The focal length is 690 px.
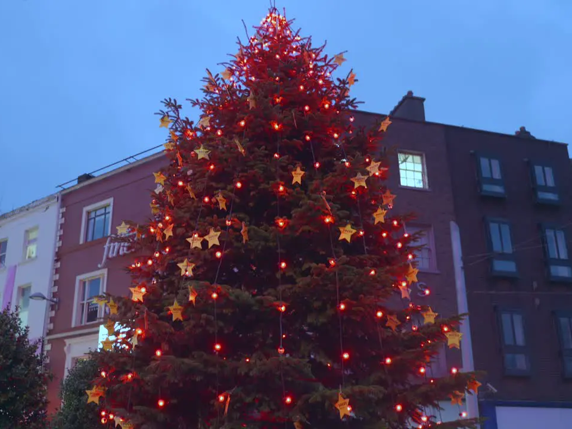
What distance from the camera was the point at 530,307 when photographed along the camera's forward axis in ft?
81.9

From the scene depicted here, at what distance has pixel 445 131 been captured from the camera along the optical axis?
26.5 metres

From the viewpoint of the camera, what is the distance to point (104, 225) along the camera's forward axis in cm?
2767

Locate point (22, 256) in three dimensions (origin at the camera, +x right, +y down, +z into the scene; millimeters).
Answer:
(-11559, 1847, 29871)

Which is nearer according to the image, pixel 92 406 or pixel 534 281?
pixel 92 406

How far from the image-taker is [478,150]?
1054 inches

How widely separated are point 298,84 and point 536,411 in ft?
54.1

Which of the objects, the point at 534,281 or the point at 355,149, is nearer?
the point at 355,149

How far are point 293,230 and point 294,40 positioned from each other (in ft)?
14.5

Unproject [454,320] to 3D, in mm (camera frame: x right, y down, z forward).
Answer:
(2521, 1591, 10499)

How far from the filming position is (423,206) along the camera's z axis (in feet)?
81.0

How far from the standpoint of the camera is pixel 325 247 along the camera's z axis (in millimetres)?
10569

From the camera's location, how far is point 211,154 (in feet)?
36.4

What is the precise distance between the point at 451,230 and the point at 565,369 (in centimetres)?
611

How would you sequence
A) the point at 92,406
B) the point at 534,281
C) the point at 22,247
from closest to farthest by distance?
the point at 92,406
the point at 534,281
the point at 22,247

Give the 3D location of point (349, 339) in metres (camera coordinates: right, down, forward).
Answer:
(0.94, 1.86, 10.38)

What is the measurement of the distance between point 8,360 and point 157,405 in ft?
29.3

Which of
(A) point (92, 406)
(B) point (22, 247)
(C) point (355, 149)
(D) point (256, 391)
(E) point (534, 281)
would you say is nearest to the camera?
(D) point (256, 391)

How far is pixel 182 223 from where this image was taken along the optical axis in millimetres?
11045

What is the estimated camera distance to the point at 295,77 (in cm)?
1245

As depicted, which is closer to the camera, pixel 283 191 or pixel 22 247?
pixel 283 191

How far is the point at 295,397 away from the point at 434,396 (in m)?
1.98

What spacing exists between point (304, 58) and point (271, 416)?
6438mm
